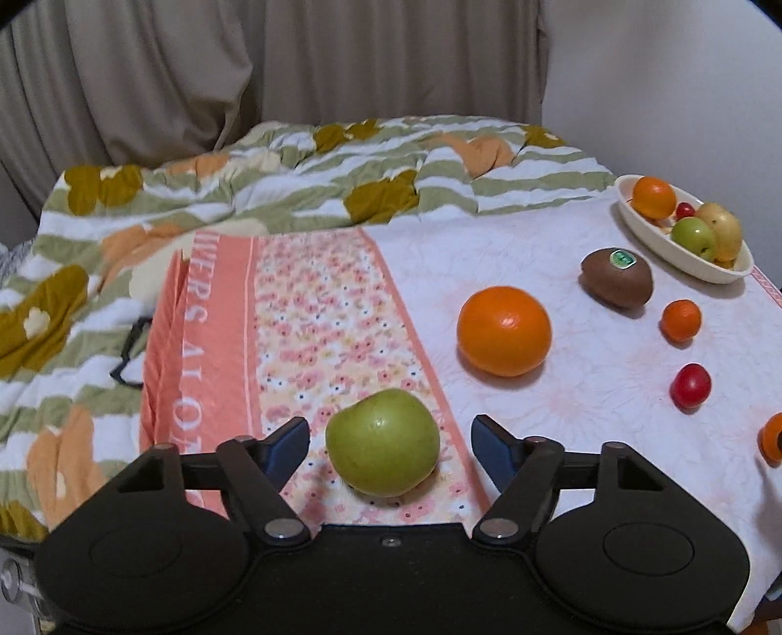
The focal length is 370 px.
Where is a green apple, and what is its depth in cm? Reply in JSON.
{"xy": [382, 450], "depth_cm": 13.8}
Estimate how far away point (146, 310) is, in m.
0.52
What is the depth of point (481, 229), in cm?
32.1
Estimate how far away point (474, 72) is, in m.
1.15
